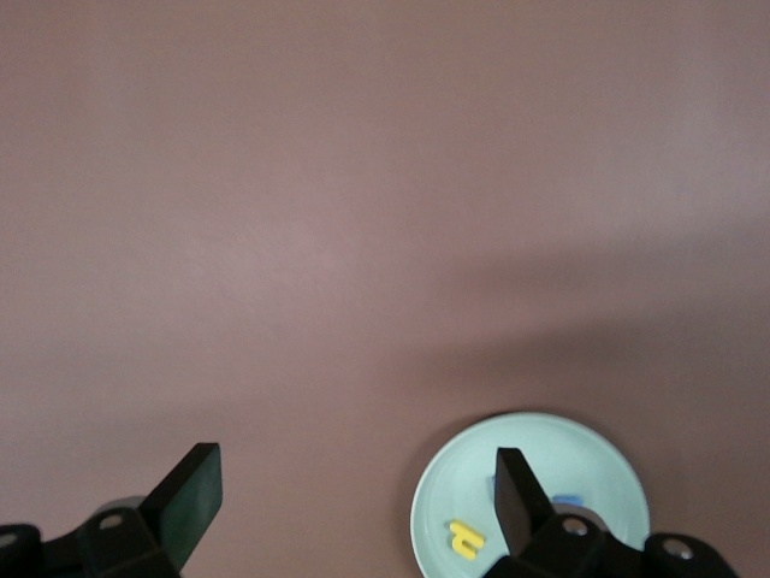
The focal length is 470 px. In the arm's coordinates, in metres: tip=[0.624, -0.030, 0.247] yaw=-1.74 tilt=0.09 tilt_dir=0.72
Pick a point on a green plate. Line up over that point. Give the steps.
Green plate: pixel (566, 452)
Going straight down, the gripper lands at: (397, 354)
Error right in the image ≈ 0.147 m
Error up in the image ≈ -0.087 m
Image right, in the arm's axes = (cos(yaw), sin(yaw)) = (cos(-1.74), sin(-1.74)) = (-0.168, -0.986)
Image up, in the arm's axes = (-sin(yaw), cos(yaw)) = (0.986, -0.168)
Move = error right · image right + error up · image up = 0.147 · (-0.168, -0.986) + (-0.087) · (0.986, -0.168) = (-0.110, -0.130) m
Target = tip + move = (0.624, -0.030) + (-0.110, -0.130) = (0.514, -0.160) m
Distance to move = √((-0.110)² + (-0.130)²) = 0.170 m
Lined up before the move (within 0.02 m)? 0.170 ≥ 0.02, so no
